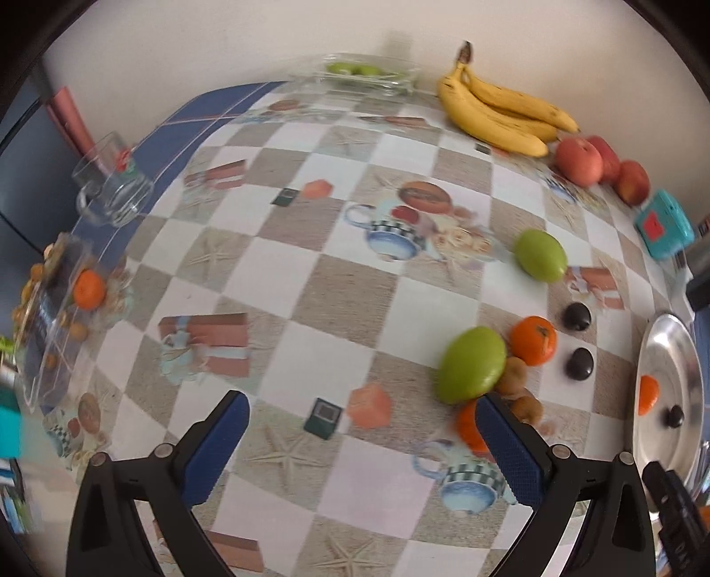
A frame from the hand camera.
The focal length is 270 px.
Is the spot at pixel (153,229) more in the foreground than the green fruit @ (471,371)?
Nope
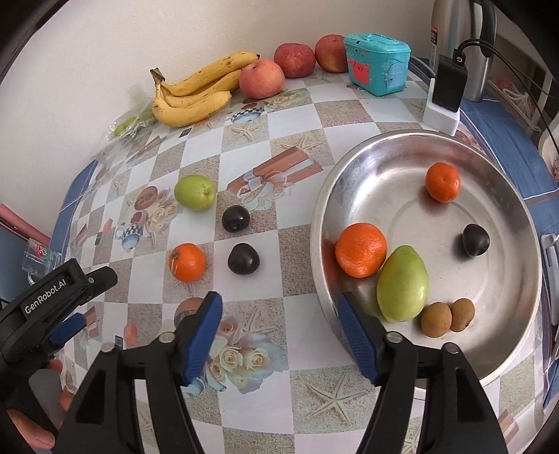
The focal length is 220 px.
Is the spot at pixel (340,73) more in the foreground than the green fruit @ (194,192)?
Nope
